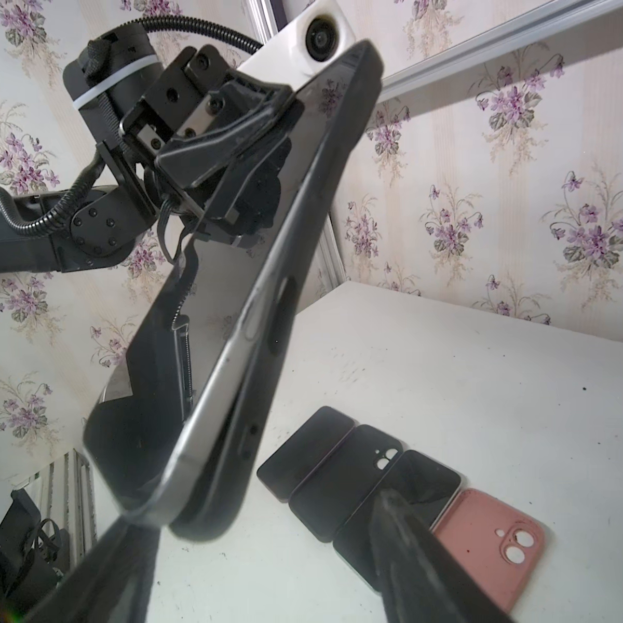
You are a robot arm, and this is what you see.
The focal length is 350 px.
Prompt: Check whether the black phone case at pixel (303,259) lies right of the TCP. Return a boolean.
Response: true

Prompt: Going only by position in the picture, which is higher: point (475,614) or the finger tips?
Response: the finger tips

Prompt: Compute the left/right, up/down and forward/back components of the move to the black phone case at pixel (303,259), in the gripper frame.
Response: 1.1 cm to the right, 5.8 cm up, 2.2 cm forward

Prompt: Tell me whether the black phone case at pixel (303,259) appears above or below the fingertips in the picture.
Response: above

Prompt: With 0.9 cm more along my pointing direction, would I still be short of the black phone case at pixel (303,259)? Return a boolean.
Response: true

